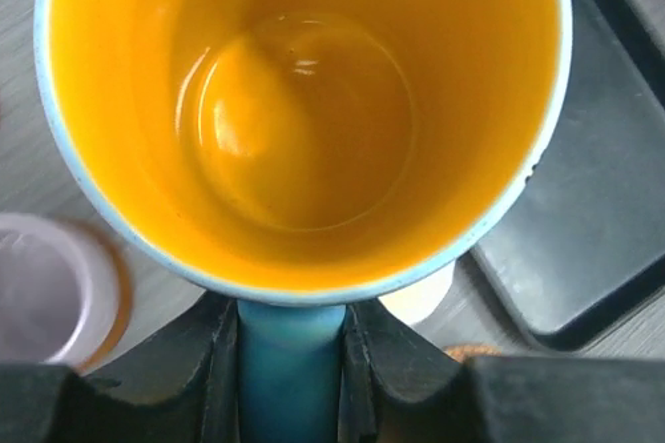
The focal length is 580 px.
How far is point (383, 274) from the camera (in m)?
0.085
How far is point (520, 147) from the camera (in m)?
0.087
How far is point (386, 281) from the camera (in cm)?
8.3
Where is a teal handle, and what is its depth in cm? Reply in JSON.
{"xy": [289, 367], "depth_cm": 10.4}
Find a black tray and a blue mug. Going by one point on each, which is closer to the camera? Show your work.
Black tray: pixel (633, 205), depth ≈ 47.0 cm
Blue mug: pixel (305, 36), depth ≈ 14.1 cm
Depths: 14.1 < 47.0
Closer to the camera: blue mug
